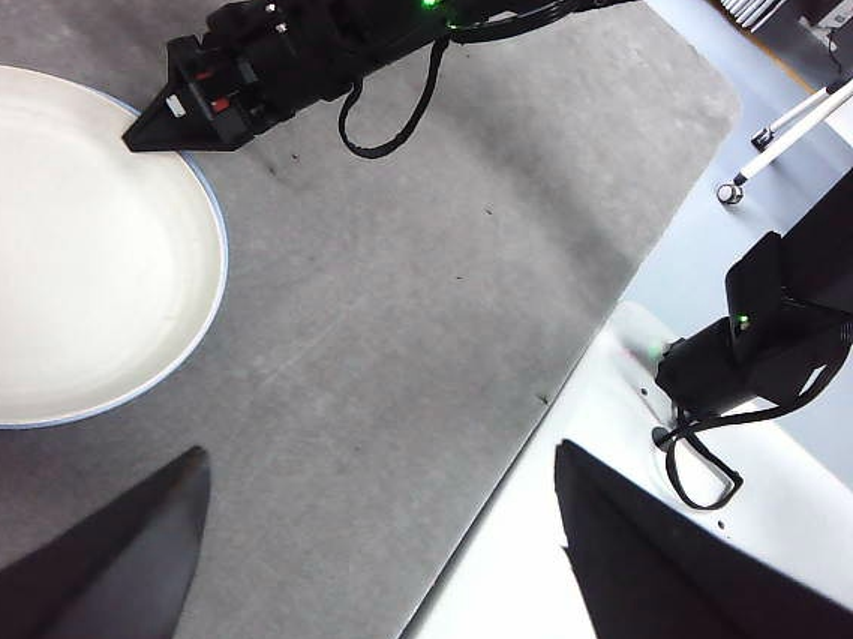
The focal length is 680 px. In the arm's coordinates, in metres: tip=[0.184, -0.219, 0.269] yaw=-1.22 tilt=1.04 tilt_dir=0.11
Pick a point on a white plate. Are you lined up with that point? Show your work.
White plate: pixel (30, 239)
Spot straight below the gripper: below the image
Gap right in the image ~ -0.114 m
Gap up in the image ~ 0.181 m
Image right, in the arm's axes = (cos(yaw), sin(yaw)) = (cos(-1.22), sin(-1.22)) = (0.344, -0.939)
Image up, in the arm's axes = (-sin(yaw), cos(yaw)) = (0.939, 0.344)
Move = gap right * image right + gap up * image up = -0.114 * (0.344, -0.939) + 0.181 * (0.939, 0.344) = (0.131, 0.169) m
Goal = tip + move = (0.184, -0.219) + (0.131, 0.169) = (0.315, -0.050) m
Distance to move = sqrt(0.131**2 + 0.169**2) = 0.214 m
Lined up (within 0.02 m)? 0.214 >= 0.02, so no
